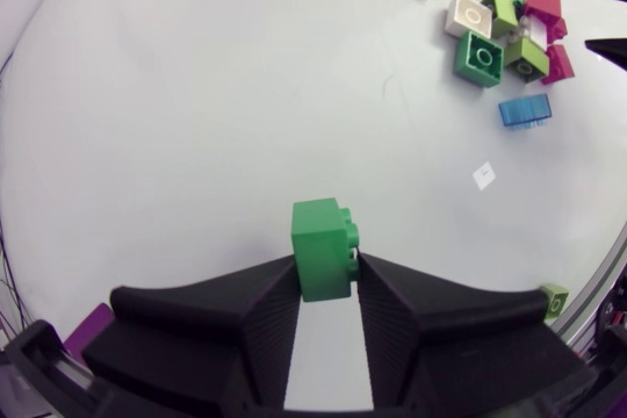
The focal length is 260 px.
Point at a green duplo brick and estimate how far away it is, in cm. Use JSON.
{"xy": [322, 246], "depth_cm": 9.5}
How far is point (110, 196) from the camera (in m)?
0.175
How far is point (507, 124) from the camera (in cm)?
16.7
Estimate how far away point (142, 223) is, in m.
0.177
